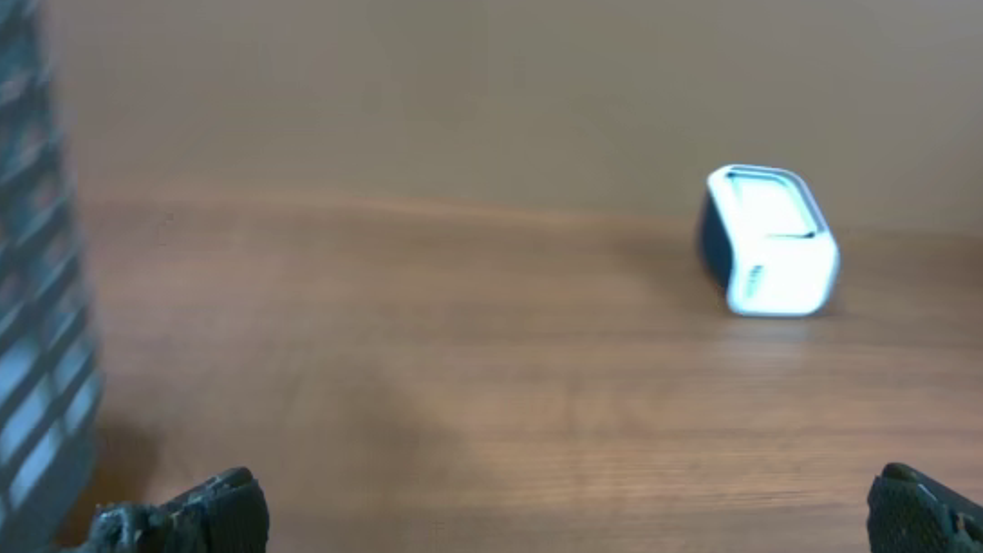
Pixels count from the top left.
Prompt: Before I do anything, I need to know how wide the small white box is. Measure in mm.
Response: 113

